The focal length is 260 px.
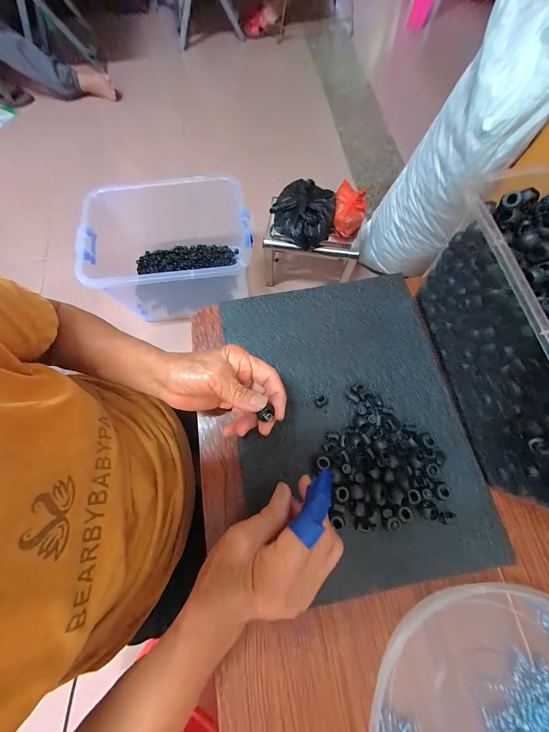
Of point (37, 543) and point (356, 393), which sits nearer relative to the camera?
point (37, 543)

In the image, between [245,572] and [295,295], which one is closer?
[245,572]

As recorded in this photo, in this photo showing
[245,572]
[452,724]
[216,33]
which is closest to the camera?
[245,572]

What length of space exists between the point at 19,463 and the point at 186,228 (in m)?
1.067

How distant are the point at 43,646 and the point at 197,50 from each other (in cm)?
260.9

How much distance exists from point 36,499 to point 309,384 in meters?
0.255

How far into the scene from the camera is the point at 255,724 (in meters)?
0.227

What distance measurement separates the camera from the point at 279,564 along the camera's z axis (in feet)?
0.555

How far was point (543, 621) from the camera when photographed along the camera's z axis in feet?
0.779

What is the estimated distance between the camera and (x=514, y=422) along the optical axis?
0.735 feet

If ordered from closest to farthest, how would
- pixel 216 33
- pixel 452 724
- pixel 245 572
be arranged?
pixel 245 572 < pixel 452 724 < pixel 216 33

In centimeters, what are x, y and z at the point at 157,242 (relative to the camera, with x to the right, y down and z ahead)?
(-48.4, -51.2, 106.9)

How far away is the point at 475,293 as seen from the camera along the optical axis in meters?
0.246

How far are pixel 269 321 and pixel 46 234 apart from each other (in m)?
2.021

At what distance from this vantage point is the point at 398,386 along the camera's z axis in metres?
0.300

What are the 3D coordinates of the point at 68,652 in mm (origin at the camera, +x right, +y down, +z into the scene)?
(-152, 211, 190)

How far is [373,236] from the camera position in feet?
2.967

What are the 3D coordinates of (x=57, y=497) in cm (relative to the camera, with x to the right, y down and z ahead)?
(-17.1, 10.3, 20.3)

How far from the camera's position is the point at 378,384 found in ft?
0.985

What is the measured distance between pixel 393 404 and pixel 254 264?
891 millimetres

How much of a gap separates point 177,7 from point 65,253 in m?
1.615

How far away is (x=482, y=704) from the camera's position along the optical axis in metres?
0.222
